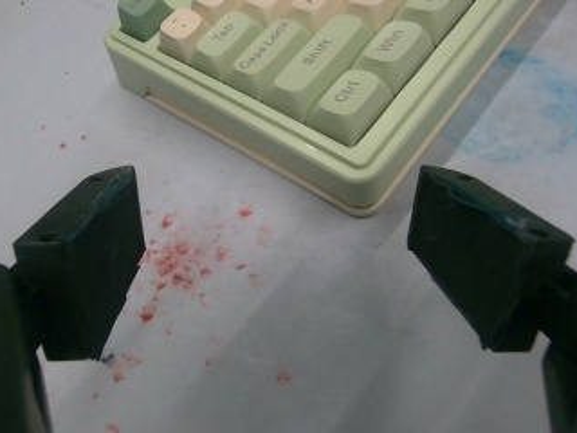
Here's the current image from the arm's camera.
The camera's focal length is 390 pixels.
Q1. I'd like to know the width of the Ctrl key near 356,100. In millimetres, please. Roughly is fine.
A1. 22 millimeters

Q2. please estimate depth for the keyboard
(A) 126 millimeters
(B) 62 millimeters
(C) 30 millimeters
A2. A

